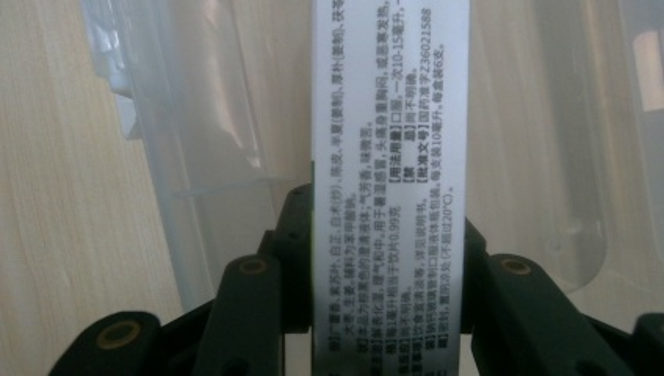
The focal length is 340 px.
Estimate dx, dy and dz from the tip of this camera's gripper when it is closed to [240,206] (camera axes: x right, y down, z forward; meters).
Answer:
(-0.061, 0.004, 0.082)

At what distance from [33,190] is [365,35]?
221 mm

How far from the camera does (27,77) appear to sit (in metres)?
0.188

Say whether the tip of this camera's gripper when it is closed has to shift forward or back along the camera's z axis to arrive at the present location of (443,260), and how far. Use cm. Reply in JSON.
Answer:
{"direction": "back", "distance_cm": 4.5}

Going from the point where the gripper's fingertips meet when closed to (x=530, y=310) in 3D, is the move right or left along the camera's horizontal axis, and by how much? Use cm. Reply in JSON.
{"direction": "right", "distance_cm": 2.6}

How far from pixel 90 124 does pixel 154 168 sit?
0.043 metres

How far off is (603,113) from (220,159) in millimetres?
219

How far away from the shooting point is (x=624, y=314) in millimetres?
201

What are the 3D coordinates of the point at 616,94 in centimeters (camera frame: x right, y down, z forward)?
(16.1, -5.2, 19.1)

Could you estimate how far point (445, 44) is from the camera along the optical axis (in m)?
0.064

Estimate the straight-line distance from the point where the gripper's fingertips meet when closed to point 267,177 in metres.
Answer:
0.093

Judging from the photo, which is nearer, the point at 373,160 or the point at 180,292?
the point at 373,160

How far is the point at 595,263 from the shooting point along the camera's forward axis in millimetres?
199

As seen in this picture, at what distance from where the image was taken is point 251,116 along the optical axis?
0.191 meters

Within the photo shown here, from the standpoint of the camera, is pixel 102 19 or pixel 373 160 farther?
pixel 102 19

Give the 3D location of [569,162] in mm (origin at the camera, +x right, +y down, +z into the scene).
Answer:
(136, -15, 194)

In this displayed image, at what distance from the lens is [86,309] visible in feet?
0.651

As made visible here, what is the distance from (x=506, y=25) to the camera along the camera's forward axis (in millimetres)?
188

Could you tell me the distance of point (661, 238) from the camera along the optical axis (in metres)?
0.197

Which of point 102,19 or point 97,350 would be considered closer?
point 97,350

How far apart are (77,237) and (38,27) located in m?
0.118

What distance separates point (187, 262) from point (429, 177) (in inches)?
6.77

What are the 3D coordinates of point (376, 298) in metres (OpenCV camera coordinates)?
(0.009, 0.022, 0.067)

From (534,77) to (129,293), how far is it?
0.264 meters

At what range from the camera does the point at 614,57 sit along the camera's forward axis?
18.9 centimetres
